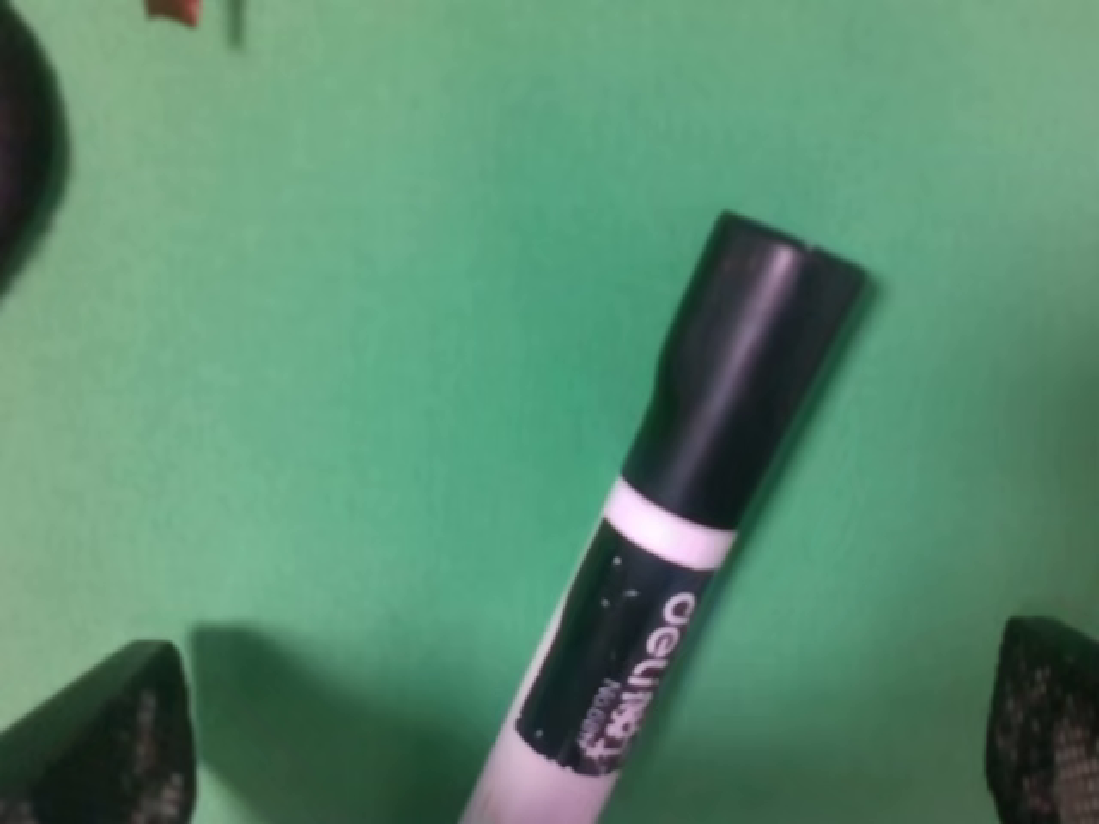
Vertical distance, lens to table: 12.8 cm
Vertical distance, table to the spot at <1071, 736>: 4.0 cm
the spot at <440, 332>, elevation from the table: 0.0 cm
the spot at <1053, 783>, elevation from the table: 3.8 cm
